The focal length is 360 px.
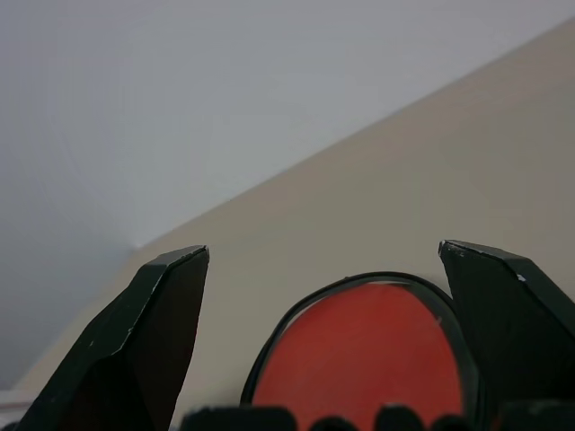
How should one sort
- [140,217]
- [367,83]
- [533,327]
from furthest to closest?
[140,217] > [367,83] > [533,327]

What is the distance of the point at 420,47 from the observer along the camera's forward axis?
1.789ft

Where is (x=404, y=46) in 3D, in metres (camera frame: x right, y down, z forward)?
(0.190, -0.264, 0.549)

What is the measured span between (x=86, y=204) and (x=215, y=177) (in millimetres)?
318

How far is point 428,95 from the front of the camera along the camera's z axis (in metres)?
0.553

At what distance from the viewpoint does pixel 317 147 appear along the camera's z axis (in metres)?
0.672

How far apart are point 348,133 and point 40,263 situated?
2.668 feet

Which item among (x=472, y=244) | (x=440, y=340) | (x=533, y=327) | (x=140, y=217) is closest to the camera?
(x=533, y=327)

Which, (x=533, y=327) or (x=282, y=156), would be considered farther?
(x=282, y=156)

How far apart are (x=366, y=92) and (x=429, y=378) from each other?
513 millimetres

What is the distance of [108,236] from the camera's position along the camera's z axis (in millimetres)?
842

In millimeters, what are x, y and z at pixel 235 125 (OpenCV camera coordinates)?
(-89, -170, 669)

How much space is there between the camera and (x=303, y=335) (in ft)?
0.869

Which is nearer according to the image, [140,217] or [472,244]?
[472,244]

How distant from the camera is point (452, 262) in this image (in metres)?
0.098

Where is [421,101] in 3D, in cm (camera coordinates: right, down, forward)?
(21.7, -17.8, 55.0)

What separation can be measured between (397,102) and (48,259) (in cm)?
88.3

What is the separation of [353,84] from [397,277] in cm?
43.3

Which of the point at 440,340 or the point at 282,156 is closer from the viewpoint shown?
the point at 440,340

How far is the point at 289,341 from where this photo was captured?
10.54 inches

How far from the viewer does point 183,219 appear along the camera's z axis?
0.805 m

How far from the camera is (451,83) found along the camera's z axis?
53.7 cm

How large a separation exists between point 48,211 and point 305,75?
0.663m
